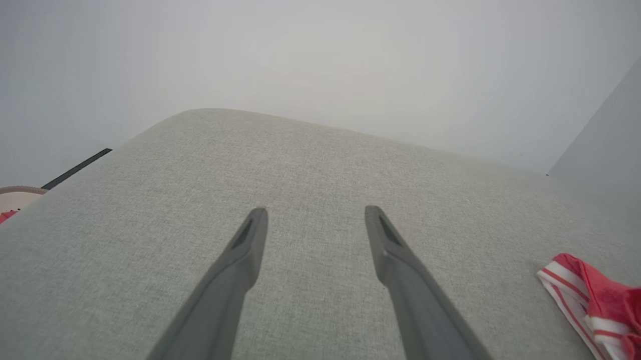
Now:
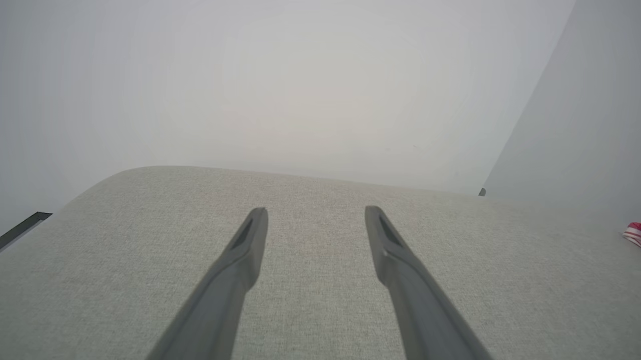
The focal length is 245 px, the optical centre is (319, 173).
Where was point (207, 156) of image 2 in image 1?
[263, 107]
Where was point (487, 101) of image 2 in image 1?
[574, 72]
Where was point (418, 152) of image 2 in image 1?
[483, 123]
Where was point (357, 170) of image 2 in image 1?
[412, 136]
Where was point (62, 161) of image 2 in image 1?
[132, 100]
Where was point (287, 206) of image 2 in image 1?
[348, 154]
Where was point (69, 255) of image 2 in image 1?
[151, 171]
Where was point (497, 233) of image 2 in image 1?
[573, 208]
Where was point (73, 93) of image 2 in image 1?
[146, 34]
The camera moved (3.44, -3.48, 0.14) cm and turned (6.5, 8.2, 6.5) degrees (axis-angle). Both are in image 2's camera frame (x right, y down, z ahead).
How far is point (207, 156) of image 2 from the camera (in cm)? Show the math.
In image 1: (263, 107)
Lens distortion: small
Without the rotation = (263, 107) rotated by (-6.5, -8.2, -6.5) degrees = (221, 143)
Disparity in x = 221 - 207 = 14 px
Pixels from centre = 221 - 319 = -98 px
Depth = (focal length * move right - pixels from centre * move ahead) / disparity = (245 * 3.44 - (-98) * 0.14) / 14 = (842.8 - (-13.72)) / 14 = 856.52 / 14 = 61.2 cm
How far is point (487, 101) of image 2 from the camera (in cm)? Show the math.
In image 1: (574, 72)
Lens distortion: too large to triangulate
Depth by eye ≈ 56.3 cm
